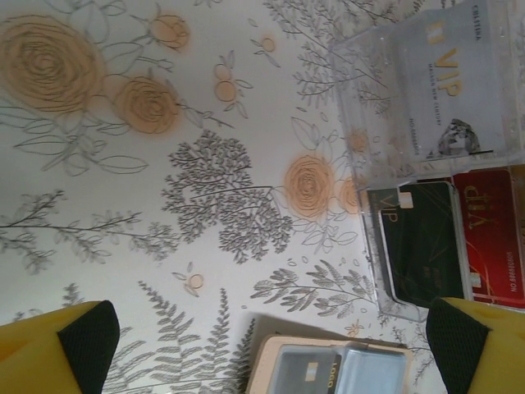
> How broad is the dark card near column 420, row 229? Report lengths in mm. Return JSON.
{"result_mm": 46}
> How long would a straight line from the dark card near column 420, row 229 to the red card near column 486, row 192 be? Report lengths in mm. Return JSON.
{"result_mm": 45}
